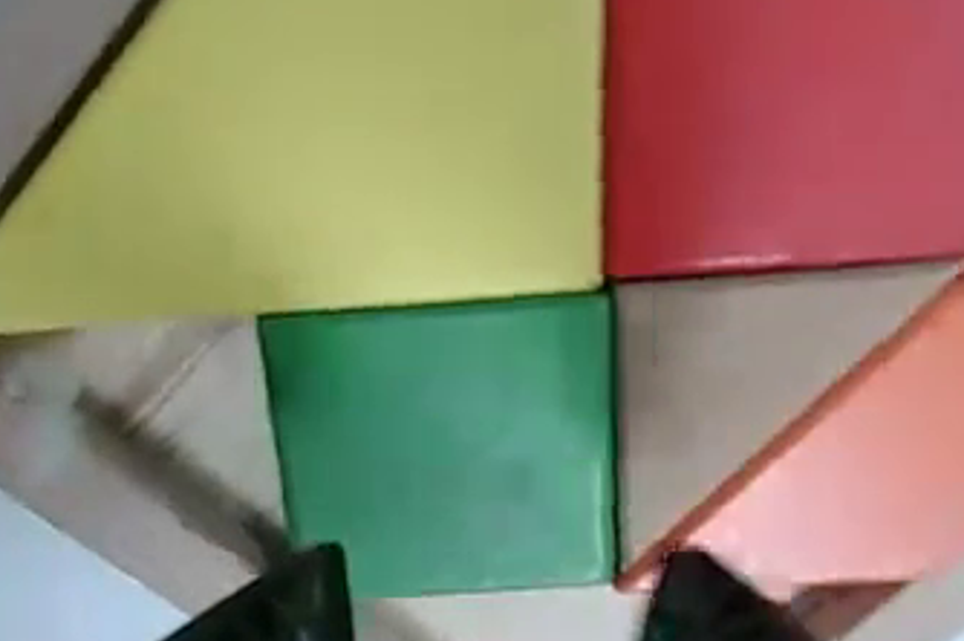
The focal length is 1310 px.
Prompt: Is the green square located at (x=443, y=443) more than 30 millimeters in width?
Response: yes

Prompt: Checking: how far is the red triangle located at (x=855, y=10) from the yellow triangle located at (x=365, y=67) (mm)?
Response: 50

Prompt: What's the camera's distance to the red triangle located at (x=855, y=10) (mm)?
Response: 134

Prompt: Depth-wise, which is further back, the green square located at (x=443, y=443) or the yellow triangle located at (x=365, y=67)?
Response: green square

